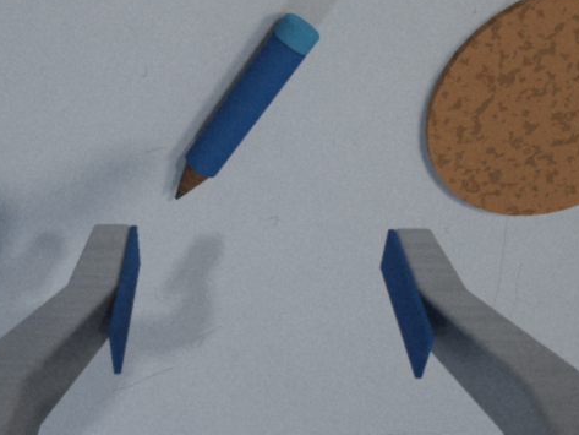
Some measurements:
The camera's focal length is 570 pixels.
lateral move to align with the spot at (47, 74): left by 0.076 m
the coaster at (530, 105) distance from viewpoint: 0.223 m
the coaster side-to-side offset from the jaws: right by 0.110 m
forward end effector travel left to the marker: 0.082 m
